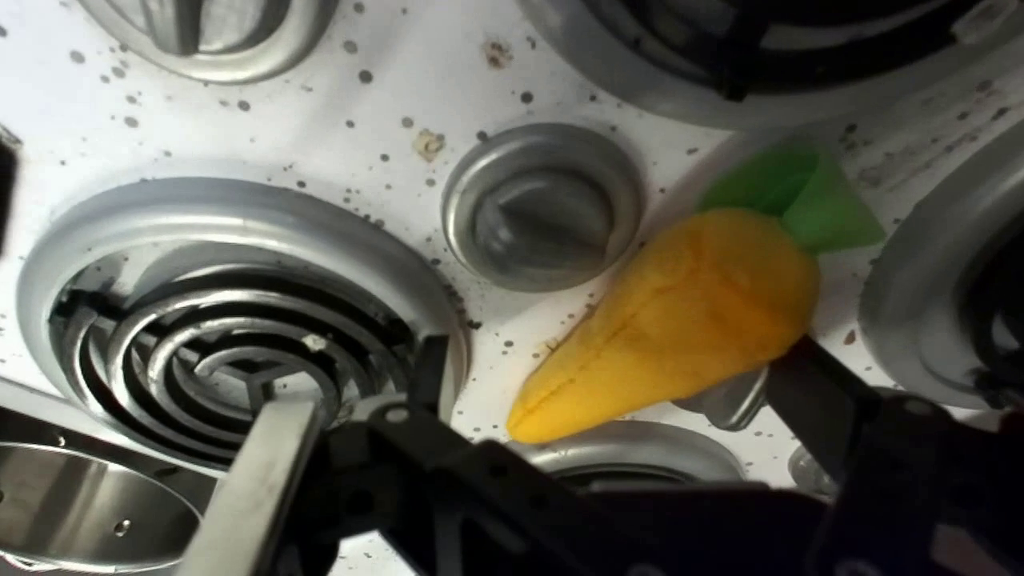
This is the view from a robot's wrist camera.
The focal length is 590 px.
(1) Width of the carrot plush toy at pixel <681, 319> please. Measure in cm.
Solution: ~3.8 cm
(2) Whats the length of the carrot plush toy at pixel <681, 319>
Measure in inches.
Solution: ~4.3 in
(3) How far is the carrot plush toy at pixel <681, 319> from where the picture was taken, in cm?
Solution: ~14.0 cm
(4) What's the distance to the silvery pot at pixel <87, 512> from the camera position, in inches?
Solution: ~12.5 in
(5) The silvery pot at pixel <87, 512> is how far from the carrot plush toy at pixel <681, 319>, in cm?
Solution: ~34.3 cm
